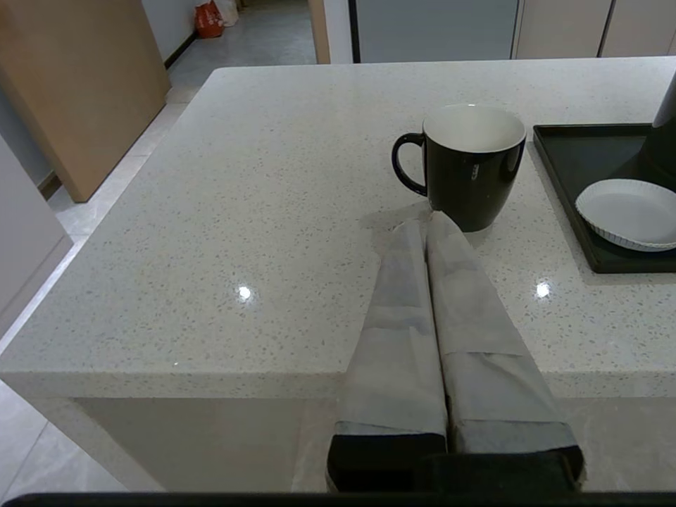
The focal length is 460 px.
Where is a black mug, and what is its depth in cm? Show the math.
Position in the image: (470, 139)
Edges: (429, 201), (497, 108)
Span in pixels = √((497 - 429)² + (201 - 108)²) = 115 px
Physical span ≈ 11.1 cm
Depth = focal length · physical span / span in pixels = 460 · 11.1 / 115 = 44.4 cm
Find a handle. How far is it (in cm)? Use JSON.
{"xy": [413, 138], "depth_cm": 42.5}
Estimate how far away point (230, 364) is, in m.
0.353
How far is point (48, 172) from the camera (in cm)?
199.6
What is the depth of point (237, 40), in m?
3.837
